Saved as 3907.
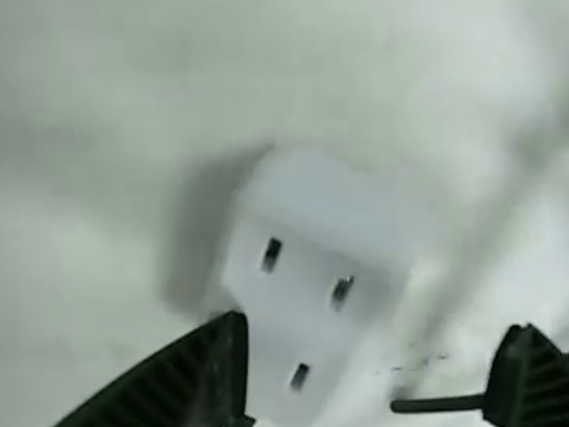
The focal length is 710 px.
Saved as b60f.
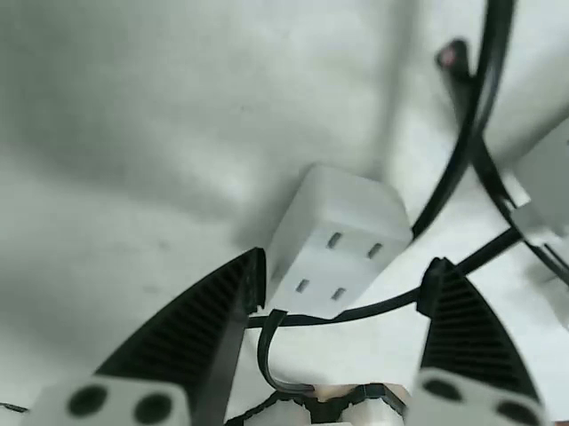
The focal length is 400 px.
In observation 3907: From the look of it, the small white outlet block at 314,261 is 5.2 in from the camera.
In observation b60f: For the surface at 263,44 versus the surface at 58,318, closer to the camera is the surface at 263,44.
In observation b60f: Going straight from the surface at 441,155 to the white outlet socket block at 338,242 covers 1.5 in.
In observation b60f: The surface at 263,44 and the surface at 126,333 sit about 6.3 in from each other.
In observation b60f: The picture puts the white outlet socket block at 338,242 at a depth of 4.3 in.
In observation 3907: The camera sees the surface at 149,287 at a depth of 5.4 in.
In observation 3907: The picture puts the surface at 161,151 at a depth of 4.7 in.
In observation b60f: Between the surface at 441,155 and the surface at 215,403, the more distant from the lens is the surface at 441,155.
